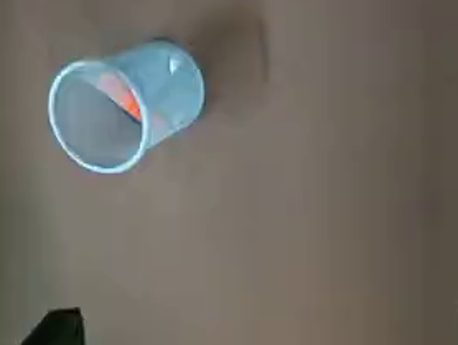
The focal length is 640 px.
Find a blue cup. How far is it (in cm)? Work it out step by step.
Location: (116, 106)
Edges: (53, 128), (205, 88)
Size in pixels = sqrt((205 - 53)^2 + (128 - 88)^2) = 157 px
Physical size: about 12.7 cm
Distance from the camera = focal length * physical size / size in pixels = 640 * 12.7 / 157 = 51.8 cm
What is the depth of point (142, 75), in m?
0.485
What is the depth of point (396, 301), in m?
0.553
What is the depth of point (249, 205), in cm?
57.6
